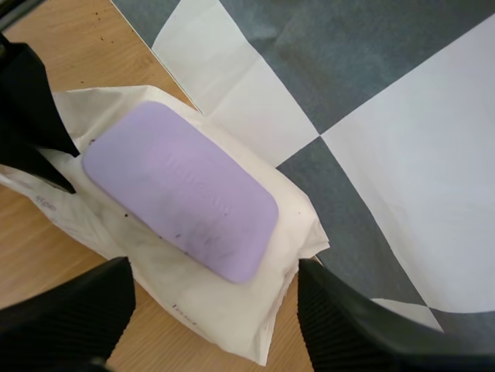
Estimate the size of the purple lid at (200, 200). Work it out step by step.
Actual span ≈ 11.3 cm
Edges: (111, 128), (264, 252)
Span in the image = √((264 - 111)² + (252 - 128)²) = 197 px
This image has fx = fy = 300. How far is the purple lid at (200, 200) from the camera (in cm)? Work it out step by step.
Depth = focal length · actual span / span in the image = 300 · 11.3 / 197 = 17.2 cm
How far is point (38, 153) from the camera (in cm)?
14.8
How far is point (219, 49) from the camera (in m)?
0.25
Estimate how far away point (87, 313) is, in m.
0.08
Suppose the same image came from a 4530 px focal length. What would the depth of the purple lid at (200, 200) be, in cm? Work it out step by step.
Depth = focal length · actual span / span in the image = 4530 · 11.3 / 197 = 259.8 cm
